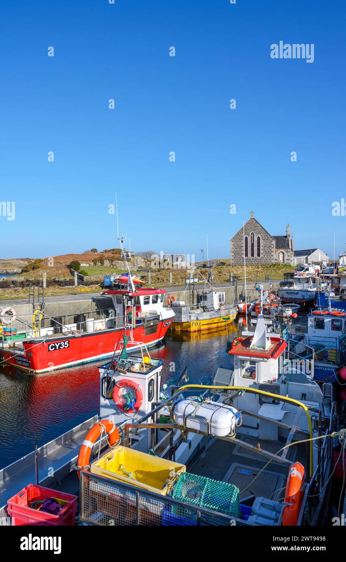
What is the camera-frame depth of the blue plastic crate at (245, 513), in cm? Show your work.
Edge pixels: (245, 504), (245, 521)
Real size parallel to the image plane ≈ 26.7 cm
Apparent size = 521 - 504 = 17 px
Focal length ≈ 360 px
Distance from the camera = focal length · real size / apparent size = 360 · 26.7 / 17 = 565.4 cm
